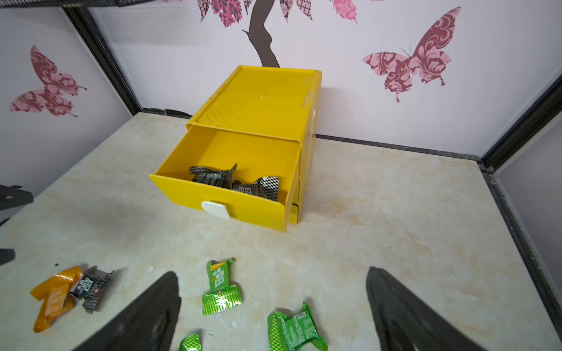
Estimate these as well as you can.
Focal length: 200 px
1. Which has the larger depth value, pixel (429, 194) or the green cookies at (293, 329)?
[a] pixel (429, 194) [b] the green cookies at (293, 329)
[a] pixel (429, 194)
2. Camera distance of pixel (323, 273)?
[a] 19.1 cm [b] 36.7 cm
[b] 36.7 cm
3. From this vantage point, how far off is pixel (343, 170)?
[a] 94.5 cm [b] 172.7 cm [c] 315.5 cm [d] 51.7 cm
[d] 51.7 cm
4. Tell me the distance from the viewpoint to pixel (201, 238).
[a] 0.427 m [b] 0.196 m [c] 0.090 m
[a] 0.427 m
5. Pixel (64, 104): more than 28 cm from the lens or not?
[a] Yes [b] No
[a] Yes
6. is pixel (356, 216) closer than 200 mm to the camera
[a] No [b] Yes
[a] No
